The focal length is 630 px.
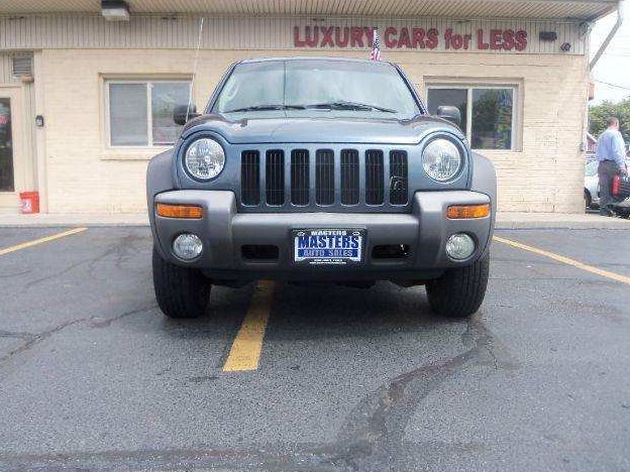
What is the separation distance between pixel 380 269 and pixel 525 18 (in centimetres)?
954

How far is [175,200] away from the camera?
3306 millimetres

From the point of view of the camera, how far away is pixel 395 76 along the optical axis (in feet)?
15.8

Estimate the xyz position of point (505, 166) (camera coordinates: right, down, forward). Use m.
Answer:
(3.51, -1.28, 11.59)

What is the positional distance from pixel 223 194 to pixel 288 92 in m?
1.44

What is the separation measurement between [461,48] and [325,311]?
844 centimetres

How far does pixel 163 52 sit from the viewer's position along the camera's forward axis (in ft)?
36.3

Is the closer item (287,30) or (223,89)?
(223,89)

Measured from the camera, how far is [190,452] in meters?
2.26

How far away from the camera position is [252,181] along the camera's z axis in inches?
133

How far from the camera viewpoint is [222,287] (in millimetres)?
5036

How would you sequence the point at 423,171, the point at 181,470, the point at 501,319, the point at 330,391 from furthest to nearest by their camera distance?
the point at 501,319, the point at 423,171, the point at 330,391, the point at 181,470

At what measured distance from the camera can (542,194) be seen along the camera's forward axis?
11.7 m

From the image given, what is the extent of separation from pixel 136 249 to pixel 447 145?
4.68 m

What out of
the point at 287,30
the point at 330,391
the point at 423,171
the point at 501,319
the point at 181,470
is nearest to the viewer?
the point at 181,470

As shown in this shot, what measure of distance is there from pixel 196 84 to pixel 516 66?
5811mm

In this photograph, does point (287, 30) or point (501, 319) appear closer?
point (501, 319)

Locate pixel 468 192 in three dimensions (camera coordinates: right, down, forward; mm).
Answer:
(837, -239, 3413)

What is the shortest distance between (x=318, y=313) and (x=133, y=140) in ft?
27.4

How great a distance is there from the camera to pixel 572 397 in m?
2.74

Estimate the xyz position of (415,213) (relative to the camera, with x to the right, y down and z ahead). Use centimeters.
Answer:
(53, -12, 331)

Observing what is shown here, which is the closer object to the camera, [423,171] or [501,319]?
[423,171]

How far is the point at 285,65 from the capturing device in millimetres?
4758
